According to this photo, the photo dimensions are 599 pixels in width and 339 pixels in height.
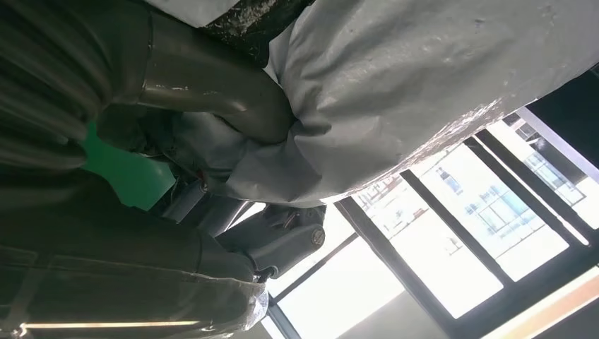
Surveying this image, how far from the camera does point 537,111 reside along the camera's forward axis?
260 mm

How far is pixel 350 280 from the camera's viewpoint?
2.73m

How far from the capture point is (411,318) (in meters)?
2.50

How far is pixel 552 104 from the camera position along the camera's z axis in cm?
25.5

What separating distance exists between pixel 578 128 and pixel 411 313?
2656 millimetres

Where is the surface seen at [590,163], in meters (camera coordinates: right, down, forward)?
(0.242, -0.008, 0.250)

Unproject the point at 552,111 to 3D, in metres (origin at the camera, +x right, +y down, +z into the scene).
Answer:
(0.215, -0.053, 0.255)

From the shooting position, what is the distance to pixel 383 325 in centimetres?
257.1

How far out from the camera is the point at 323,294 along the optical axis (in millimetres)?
2801

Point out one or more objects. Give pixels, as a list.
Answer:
- package (423,78)

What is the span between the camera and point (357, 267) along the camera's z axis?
2726mm

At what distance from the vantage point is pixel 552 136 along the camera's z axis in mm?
259
